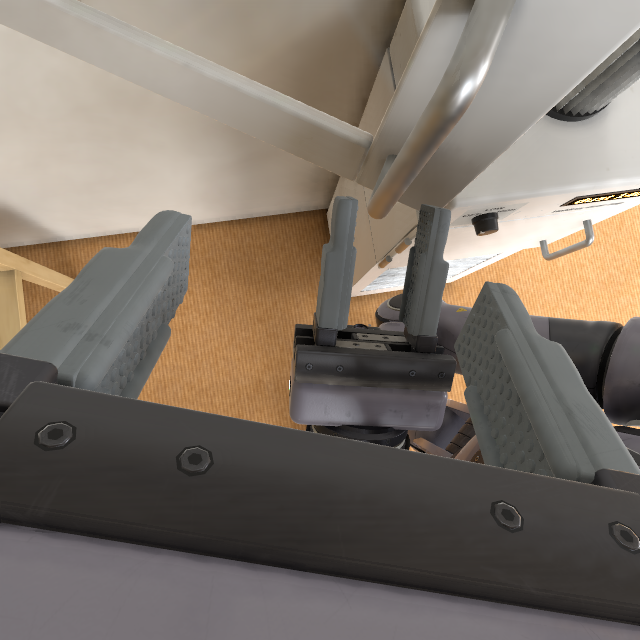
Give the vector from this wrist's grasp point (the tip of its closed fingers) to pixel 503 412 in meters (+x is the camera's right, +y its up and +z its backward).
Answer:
(0.044, -0.036, 0.032)

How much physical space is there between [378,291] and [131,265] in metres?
1.46

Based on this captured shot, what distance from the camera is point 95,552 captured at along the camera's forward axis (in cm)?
4.9

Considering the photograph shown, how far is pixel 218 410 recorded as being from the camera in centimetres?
149.8

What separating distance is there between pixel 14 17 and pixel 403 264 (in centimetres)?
79.5

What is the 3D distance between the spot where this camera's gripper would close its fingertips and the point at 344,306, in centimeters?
11.2

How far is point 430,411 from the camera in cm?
27.8

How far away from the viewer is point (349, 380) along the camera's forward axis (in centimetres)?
26.9

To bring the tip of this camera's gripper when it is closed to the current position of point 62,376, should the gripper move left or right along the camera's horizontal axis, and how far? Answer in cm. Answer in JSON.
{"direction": "left", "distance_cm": 4.9}

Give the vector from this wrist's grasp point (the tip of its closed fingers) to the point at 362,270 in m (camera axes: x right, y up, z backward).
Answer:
(0.105, 0.115, -1.026)

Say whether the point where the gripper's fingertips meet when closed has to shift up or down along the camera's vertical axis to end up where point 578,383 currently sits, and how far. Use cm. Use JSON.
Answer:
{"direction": "down", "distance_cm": 2.7}

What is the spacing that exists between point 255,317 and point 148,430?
1.49 metres

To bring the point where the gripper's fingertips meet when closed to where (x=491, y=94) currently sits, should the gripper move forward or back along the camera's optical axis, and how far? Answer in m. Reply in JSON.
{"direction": "forward", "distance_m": 0.065}

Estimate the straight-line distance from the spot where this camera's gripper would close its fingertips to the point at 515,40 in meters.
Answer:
0.13

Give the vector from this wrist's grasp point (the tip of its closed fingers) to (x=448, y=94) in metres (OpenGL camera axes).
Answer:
(0.042, 0.070, -0.013)

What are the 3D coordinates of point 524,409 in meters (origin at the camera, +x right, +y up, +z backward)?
(0.049, -0.021, -0.110)

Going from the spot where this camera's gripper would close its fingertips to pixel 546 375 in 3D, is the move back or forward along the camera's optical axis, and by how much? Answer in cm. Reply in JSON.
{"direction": "back", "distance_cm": 4.2}

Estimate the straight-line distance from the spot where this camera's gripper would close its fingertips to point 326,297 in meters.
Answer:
0.11

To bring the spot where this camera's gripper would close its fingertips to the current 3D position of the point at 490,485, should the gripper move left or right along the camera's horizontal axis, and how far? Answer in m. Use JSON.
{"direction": "right", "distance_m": 0.021}

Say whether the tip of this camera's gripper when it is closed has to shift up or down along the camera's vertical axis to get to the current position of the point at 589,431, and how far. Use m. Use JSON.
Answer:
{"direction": "down", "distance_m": 0.035}
